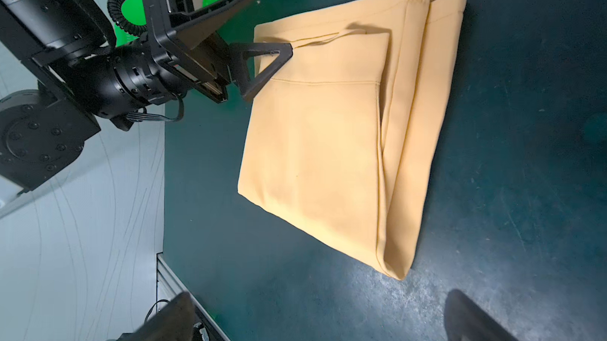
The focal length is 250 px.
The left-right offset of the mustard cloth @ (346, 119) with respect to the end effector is 3.1 cm to the right.
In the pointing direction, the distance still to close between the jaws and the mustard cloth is 16.5 cm.
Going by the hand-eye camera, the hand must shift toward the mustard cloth up.
